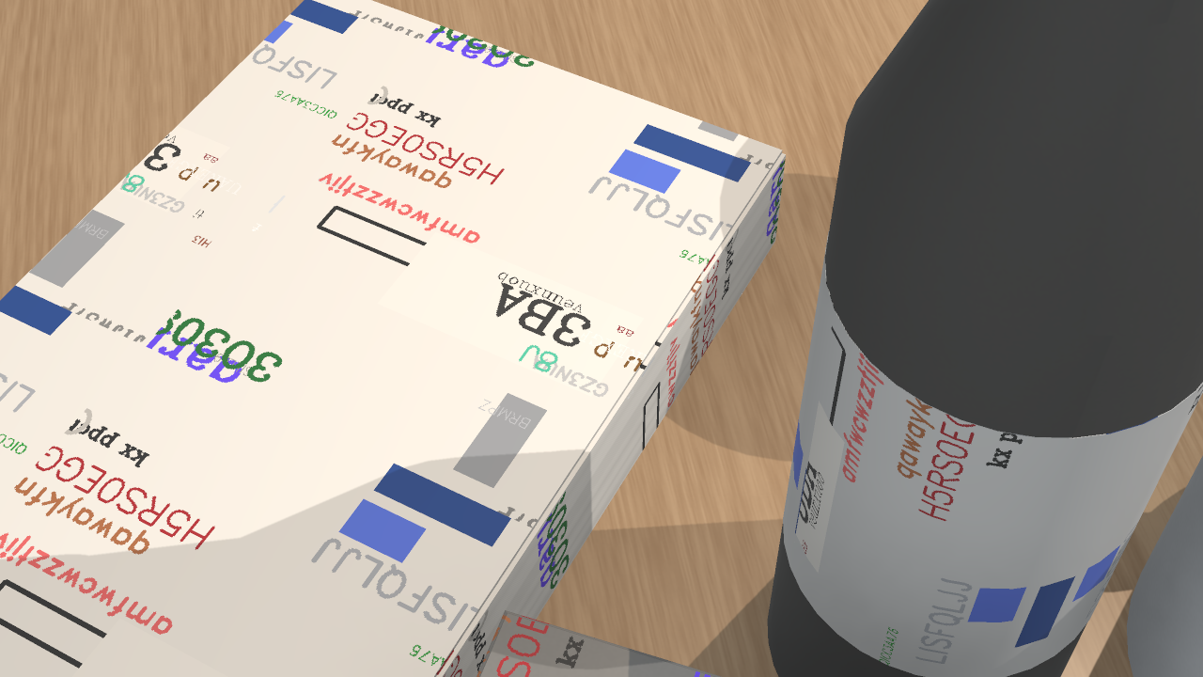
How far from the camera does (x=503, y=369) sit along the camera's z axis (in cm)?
32.9

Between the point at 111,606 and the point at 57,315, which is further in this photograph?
the point at 57,315

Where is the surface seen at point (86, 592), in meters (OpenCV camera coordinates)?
(-0.098, 0.048, 0.296)

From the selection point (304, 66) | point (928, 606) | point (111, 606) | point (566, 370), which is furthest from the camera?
point (304, 66)

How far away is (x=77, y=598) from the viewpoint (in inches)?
11.64

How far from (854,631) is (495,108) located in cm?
16.5

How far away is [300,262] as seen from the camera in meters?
0.348

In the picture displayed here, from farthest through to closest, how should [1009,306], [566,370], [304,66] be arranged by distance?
[304,66]
[566,370]
[1009,306]

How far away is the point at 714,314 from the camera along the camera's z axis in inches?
14.41

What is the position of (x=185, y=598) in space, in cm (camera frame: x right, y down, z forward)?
(-7.9, 4.9, 29.5)

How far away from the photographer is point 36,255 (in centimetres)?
39.2

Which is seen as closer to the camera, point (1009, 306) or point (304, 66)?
point (1009, 306)

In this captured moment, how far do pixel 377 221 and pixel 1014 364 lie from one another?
18.6cm

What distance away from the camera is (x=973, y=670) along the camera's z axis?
0.271 metres

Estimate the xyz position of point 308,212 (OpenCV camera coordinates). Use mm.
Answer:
(-67, -29, 357)

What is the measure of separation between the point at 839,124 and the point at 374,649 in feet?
0.670

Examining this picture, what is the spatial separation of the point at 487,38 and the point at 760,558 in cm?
18.3

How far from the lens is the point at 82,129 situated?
0.420m

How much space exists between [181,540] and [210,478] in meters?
0.015

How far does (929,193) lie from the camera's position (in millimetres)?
199

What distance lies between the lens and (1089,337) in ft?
0.651

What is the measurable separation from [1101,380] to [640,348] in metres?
0.139

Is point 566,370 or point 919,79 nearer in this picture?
point 919,79
